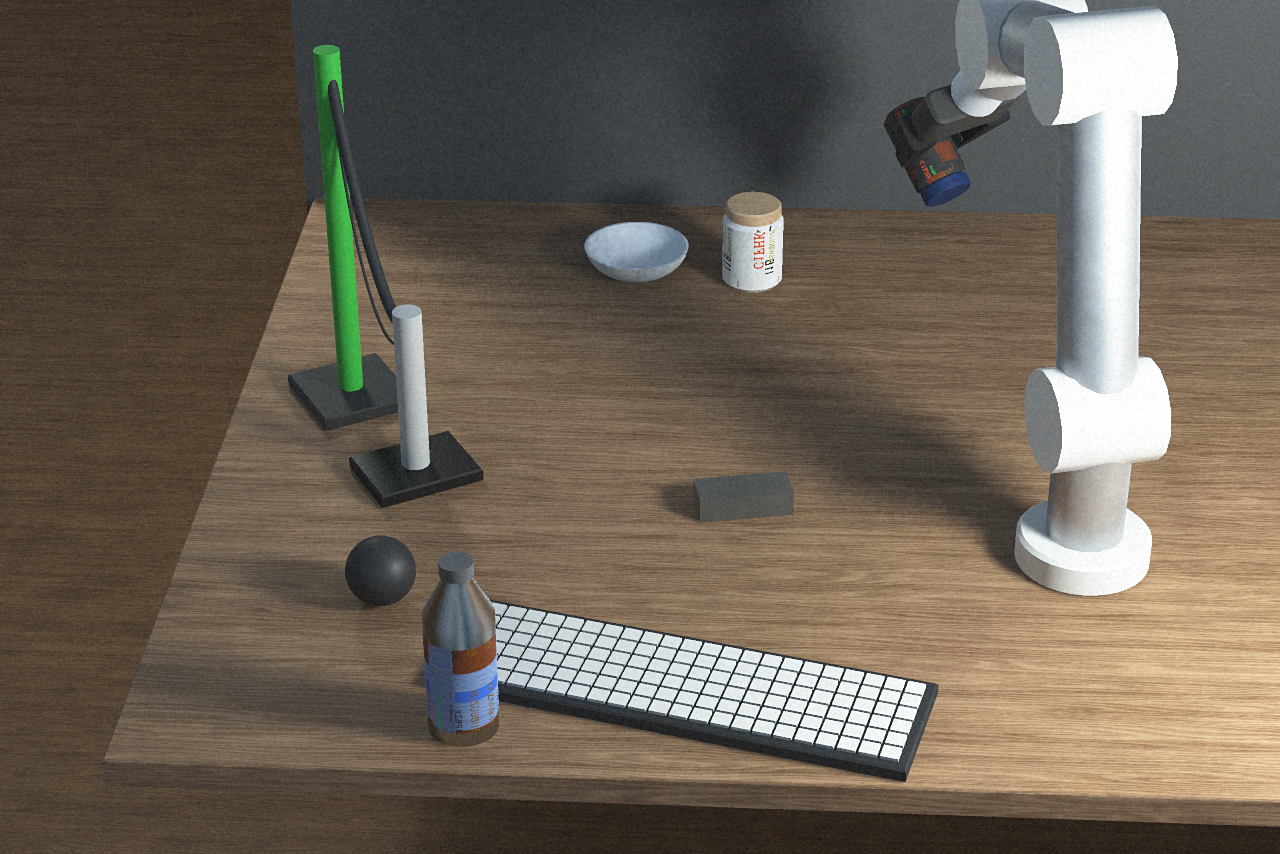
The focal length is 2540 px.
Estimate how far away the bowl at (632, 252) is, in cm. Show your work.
Actual size ≈ 11.7 cm
Edges: (586, 252), (686, 252)
Apparent size = 686 - 586 = 100 px
Depth = focal length × actual size / apparent size = 2540 × 11.7 / 100 = 297.2 cm
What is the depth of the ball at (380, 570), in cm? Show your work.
Actual size ≈ 6.5 cm
Edges: (380, 535), (380, 605)
Apparent size = 605 - 535 = 70 px
Depth = focal length × actual size / apparent size = 2540 × 6.5 / 70 = 235.9 cm
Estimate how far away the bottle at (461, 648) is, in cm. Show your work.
Actual size ≈ 6.2 cm
Edges: (424, 650), (496, 647)
Apparent size = √((496 - 424)² + (650 - 647)²) = 72 px
Depth = focal length × actual size / apparent size = 2540 × 6.2 / 72 = 218.7 cm
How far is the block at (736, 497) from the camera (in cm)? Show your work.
Actual size ≈ 10.0 cm
Edges: (693, 501), (793, 492)
Apparent size = √((793 - 693)² + (501 - 492)²) = 100 px
Depth = focal length × actual size / apparent size = 2540 × 10.0 / 100 = 254.0 cm
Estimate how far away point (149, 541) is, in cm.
374.1
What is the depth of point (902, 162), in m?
2.749
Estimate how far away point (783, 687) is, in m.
2.261
